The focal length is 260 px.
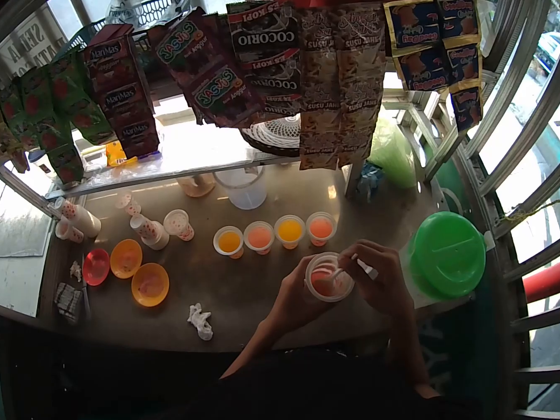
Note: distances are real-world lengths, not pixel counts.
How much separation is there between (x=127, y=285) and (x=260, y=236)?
1.355ft

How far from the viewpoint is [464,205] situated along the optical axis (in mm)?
671

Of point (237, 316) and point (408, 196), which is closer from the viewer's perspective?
point (237, 316)

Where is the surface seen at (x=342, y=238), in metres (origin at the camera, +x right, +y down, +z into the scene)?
(0.166, 0.077, 0.664)

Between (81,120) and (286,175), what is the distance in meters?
0.581

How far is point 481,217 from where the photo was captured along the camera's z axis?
22.63 inches

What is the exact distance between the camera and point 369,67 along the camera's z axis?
0.307 meters

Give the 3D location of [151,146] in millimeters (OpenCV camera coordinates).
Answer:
(-228, -114, 409)

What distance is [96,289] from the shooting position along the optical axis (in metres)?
0.609

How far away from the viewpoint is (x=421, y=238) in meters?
0.384

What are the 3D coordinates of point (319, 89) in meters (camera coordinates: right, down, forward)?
(0.060, -0.178, 0.349)

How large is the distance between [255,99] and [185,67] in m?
0.097

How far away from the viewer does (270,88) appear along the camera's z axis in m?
0.307

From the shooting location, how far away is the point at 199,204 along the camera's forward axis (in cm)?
73.6

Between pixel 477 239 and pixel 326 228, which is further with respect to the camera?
pixel 326 228

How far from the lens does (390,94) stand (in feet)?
2.336

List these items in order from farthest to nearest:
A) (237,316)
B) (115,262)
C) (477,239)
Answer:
(115,262) > (237,316) > (477,239)

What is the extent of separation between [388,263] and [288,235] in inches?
13.45

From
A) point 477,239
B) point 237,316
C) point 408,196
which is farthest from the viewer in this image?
point 408,196

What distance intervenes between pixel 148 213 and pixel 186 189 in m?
0.160

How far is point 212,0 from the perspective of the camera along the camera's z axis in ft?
1.299

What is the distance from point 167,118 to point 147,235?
0.343 metres

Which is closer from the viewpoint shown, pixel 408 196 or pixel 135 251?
pixel 135 251
